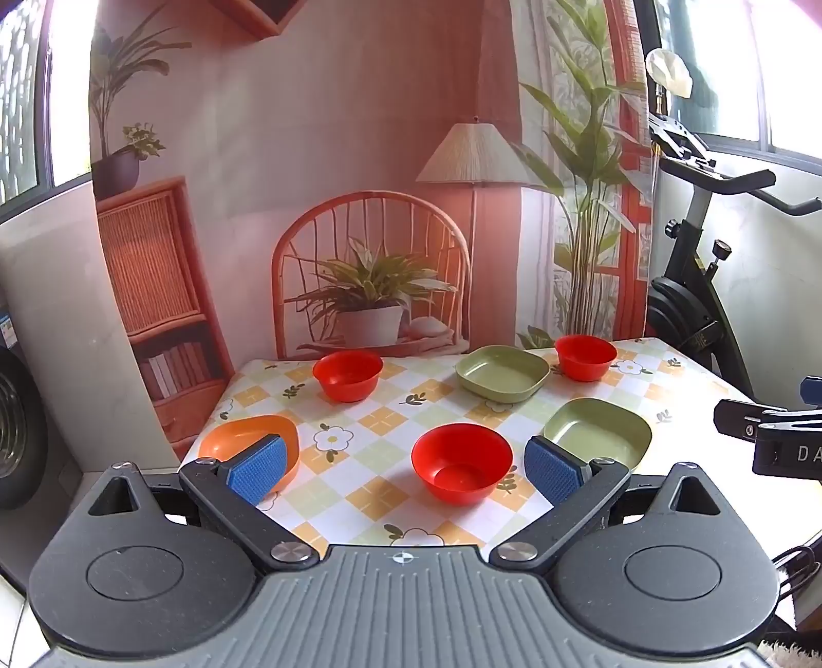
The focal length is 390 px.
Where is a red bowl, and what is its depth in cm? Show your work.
Location: (349, 369)
Endpoints: (314, 376), (378, 376)
Apparent size = 378 − 314 = 64 px
Actual size ≈ 10.9 cm
Distance = focal length × actual size ÷ apparent size = 390 × 10.9 ÷ 64 = 66.4 cm
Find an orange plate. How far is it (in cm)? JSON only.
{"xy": [226, 439], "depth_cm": 51.5}
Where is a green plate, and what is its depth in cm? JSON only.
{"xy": [589, 427], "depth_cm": 50.4}
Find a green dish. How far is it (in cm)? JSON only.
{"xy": [506, 374], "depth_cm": 66.9}
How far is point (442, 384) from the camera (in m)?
0.660
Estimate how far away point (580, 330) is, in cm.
89.7
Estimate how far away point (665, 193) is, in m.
1.068
